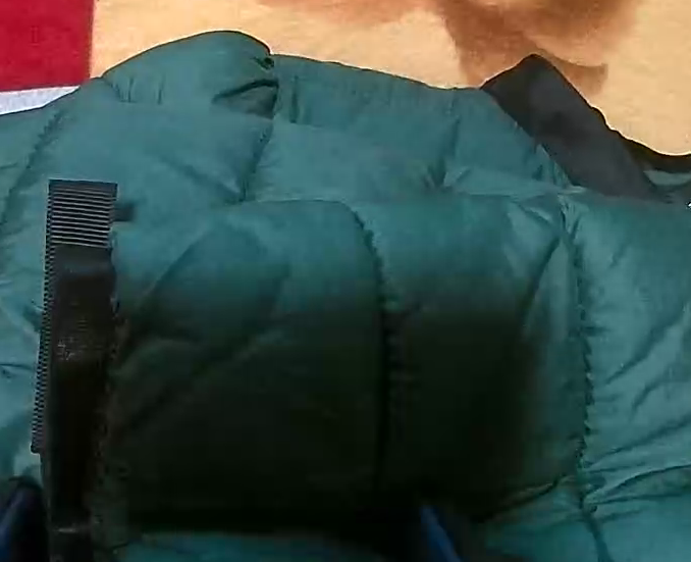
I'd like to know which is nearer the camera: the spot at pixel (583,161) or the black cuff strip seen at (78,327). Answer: Between the spot at pixel (583,161) and the black cuff strip seen at (78,327), the one closer to the camera is the black cuff strip seen at (78,327).
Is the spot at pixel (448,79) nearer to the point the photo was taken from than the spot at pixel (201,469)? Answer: No.
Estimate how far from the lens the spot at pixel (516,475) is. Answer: The spot at pixel (516,475) has a depth from the camera of 0.107 metres.
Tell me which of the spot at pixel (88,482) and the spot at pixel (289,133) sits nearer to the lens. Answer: Of the spot at pixel (88,482) and the spot at pixel (289,133), nearest the camera position is the spot at pixel (88,482).
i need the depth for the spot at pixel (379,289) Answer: Measured from the camera, the spot at pixel (379,289) is 0.095 metres away.
